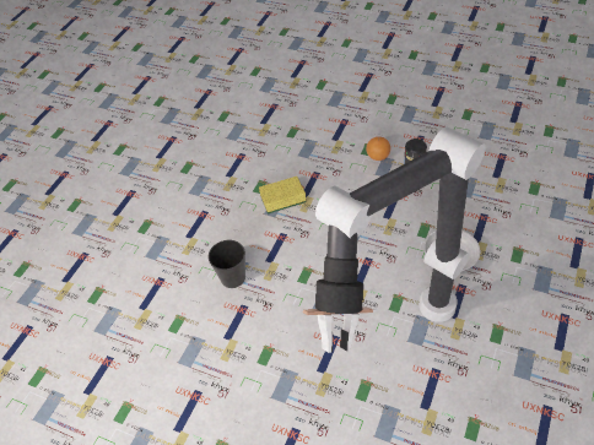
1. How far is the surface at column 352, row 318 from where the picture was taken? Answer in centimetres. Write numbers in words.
Ninety-seven centimetres
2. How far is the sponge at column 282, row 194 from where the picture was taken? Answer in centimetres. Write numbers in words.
One hundred fifty-nine centimetres
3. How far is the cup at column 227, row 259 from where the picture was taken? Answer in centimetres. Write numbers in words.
One hundred forty-seven centimetres
